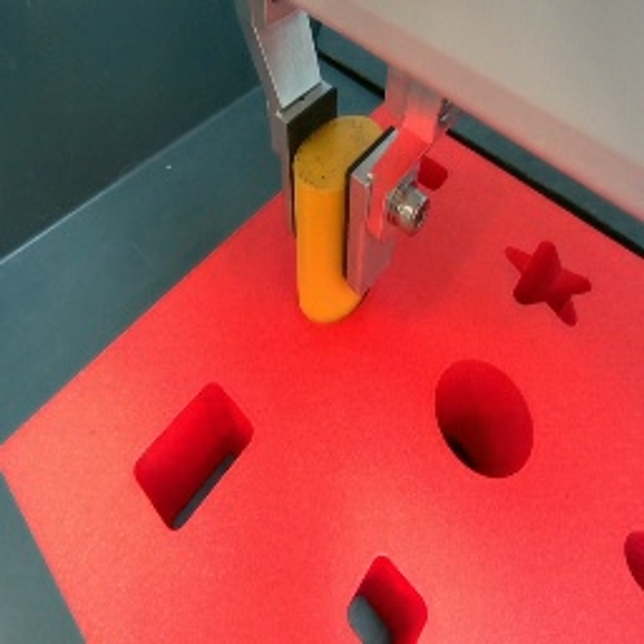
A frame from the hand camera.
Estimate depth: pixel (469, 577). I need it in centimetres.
11.6cm or so.
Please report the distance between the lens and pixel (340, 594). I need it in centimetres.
Roughly 11.2cm from the viewpoint.
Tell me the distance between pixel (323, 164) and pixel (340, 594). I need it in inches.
Looks like 3.9in.
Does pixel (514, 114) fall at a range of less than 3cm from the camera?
Nope
